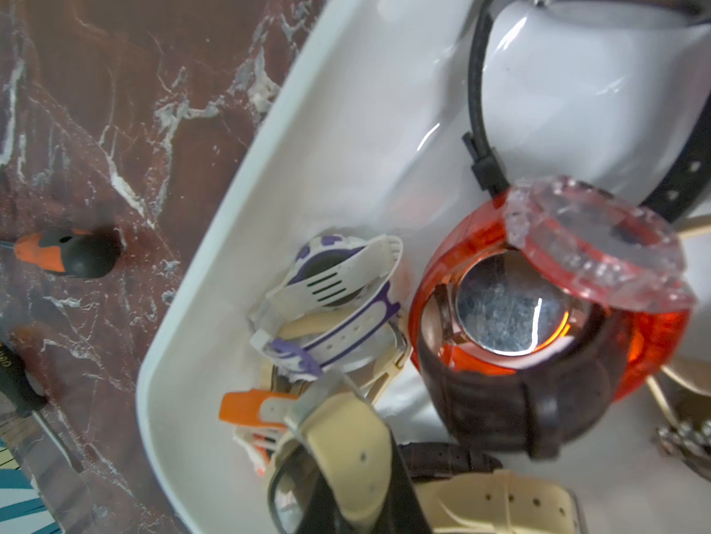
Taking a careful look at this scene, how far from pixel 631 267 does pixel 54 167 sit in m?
0.323

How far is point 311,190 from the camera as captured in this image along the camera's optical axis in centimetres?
9.5

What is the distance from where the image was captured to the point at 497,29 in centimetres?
9.3

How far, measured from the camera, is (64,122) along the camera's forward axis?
0.662ft

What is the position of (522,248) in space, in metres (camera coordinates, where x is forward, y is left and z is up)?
(0.070, -0.040, 0.004)

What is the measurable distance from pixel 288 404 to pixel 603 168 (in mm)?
138

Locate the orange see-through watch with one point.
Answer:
(660, 345)

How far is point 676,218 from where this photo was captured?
77 millimetres

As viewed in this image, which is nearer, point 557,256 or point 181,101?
point 557,256

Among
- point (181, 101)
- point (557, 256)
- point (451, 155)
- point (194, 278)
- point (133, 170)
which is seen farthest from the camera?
point (133, 170)

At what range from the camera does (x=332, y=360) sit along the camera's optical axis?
108mm

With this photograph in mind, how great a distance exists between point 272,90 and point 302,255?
0.249ft

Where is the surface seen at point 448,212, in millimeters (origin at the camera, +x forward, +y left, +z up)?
(115, -36, 20)

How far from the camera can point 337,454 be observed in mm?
62

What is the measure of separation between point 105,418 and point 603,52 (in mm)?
402

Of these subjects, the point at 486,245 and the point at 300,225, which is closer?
the point at 486,245

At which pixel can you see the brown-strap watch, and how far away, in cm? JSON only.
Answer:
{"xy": [504, 388], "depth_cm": 6.0}

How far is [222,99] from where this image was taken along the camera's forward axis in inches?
5.87

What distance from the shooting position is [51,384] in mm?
304
